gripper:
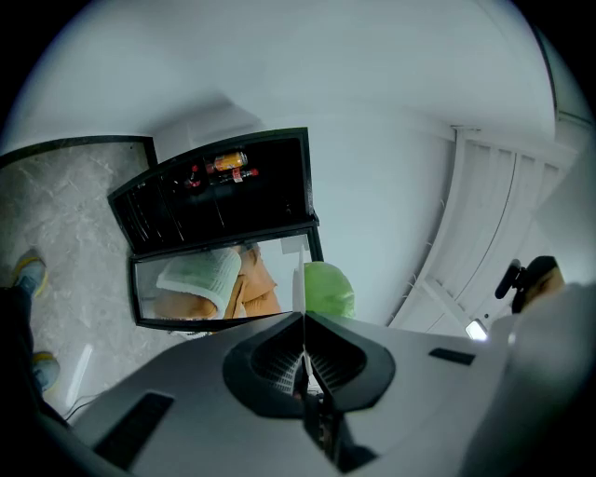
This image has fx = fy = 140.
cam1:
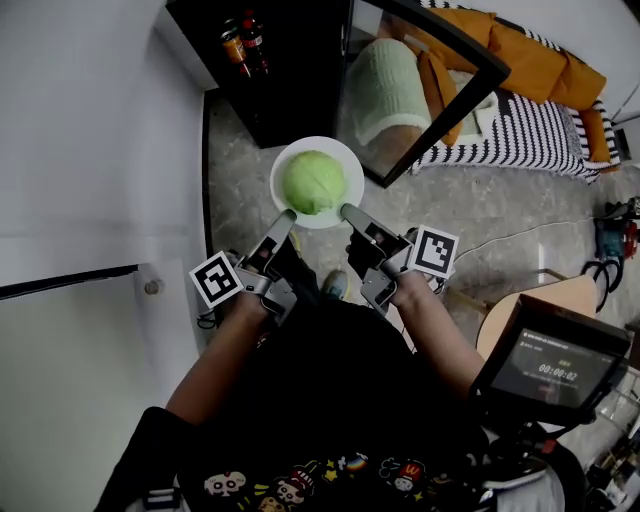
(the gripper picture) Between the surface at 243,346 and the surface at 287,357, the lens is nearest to the surface at 243,346.
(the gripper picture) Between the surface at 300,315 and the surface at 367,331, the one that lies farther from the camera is the surface at 300,315.
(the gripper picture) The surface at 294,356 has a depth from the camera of 8.5 cm.
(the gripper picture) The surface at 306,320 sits 9.5 cm from the camera.
